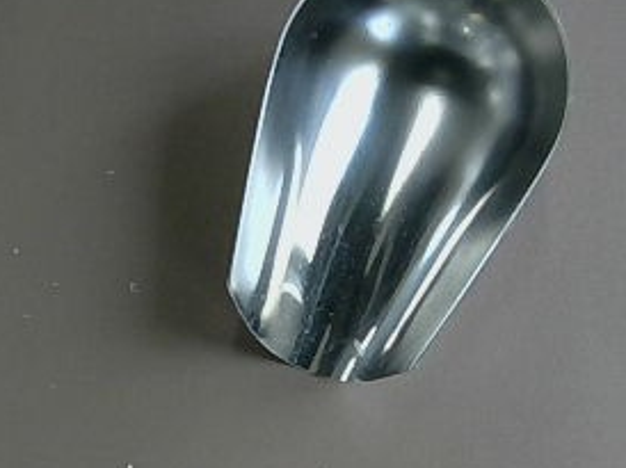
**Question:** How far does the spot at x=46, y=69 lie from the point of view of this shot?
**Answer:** 39.6 cm

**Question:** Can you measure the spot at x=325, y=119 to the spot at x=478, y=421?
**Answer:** 11.7 cm

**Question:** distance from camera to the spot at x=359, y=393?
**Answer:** 36.8 cm

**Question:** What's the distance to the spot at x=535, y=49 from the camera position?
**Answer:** 35.6 cm

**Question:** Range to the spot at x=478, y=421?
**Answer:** 36.6 cm

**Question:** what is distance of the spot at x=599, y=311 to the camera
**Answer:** 37.6 cm

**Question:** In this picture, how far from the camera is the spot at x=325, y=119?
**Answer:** 36.4 cm

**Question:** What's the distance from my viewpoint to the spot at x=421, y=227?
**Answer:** 35.7 cm

